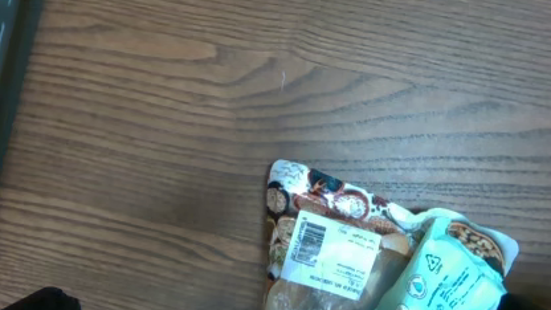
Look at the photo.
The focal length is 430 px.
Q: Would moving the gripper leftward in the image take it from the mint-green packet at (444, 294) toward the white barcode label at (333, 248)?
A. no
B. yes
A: B.
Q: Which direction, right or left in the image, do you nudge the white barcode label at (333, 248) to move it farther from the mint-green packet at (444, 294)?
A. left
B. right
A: A.
